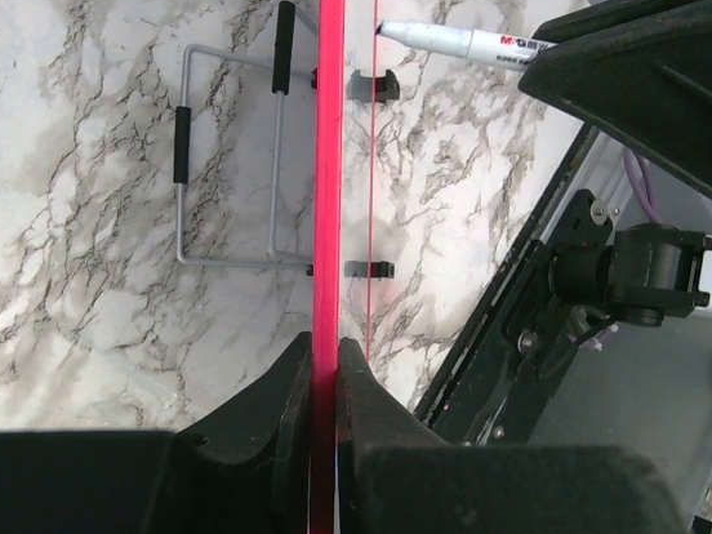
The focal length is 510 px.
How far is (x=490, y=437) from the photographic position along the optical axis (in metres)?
0.51

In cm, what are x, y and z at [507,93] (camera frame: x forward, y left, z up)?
(51.7, -15.3, 17.4)

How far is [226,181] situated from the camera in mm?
372

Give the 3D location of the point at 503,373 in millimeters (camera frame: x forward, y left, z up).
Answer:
(521, -153, -110)

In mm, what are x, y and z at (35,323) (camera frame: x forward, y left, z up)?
(311, 202, -35)

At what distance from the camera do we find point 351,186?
42.6 cm

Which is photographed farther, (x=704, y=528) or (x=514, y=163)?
(x=704, y=528)

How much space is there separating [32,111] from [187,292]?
148mm

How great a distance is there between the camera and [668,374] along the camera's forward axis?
0.67 m

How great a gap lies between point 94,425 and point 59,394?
31 millimetres

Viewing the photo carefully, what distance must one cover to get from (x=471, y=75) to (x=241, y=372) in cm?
34.8

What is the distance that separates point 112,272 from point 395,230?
0.762ft

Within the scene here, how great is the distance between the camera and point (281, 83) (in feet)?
1.27

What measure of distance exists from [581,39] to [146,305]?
0.988 feet

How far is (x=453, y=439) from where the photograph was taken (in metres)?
0.49

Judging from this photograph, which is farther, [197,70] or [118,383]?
[197,70]

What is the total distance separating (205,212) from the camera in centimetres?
36.5

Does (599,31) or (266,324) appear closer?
(599,31)

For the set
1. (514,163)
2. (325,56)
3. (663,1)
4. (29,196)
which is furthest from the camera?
(514,163)

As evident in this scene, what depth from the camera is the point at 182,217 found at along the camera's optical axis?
355 millimetres

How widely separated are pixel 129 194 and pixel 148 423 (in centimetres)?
16.0

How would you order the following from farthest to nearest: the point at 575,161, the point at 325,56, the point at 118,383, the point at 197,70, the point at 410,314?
the point at 575,161 → the point at 410,314 → the point at 197,70 → the point at 118,383 → the point at 325,56

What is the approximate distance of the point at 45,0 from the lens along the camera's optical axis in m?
0.31
